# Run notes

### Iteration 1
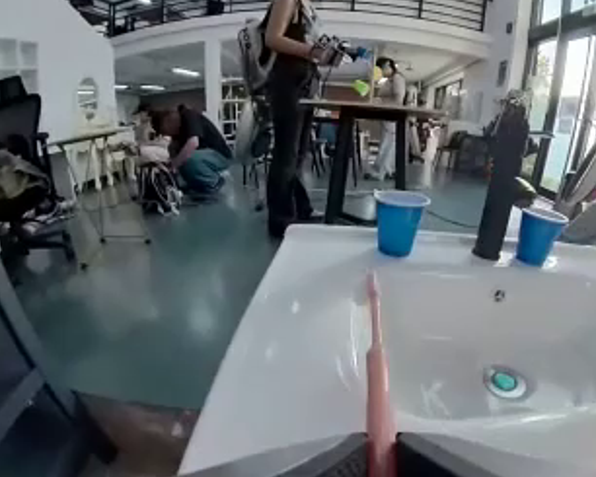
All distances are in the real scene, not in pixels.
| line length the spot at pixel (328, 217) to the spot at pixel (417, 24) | 5.07 m |

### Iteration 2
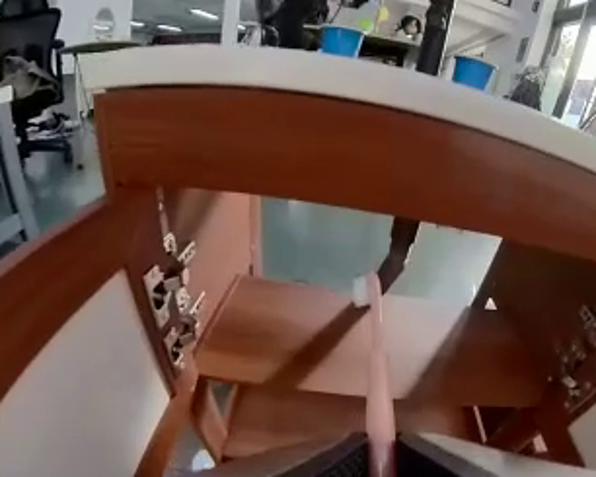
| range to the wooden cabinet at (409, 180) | 0.19 m |
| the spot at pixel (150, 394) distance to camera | 0.27 m |
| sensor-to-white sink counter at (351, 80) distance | 0.18 m |

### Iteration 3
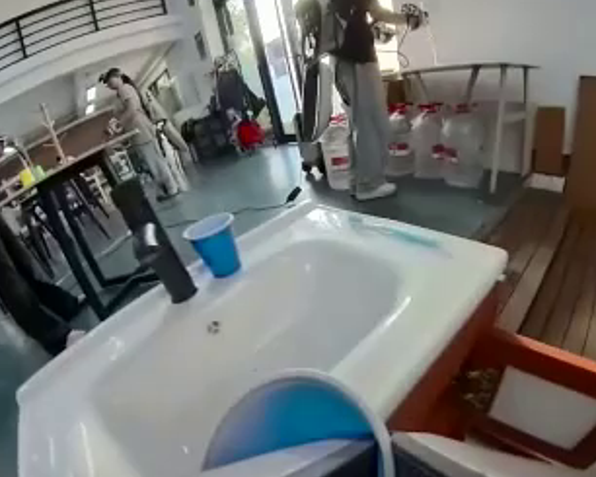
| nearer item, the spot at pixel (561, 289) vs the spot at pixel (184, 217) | the spot at pixel (561, 289) |
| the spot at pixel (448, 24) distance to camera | 1.80 m |
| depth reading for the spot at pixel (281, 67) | 3.96 m |
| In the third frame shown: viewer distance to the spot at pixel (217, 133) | 4.92 m |
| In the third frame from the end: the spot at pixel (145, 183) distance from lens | 2.39 m |
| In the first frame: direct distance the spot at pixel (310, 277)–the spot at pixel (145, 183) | 2.45 m |
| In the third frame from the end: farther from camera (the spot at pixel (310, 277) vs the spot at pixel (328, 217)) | the spot at pixel (328, 217) |
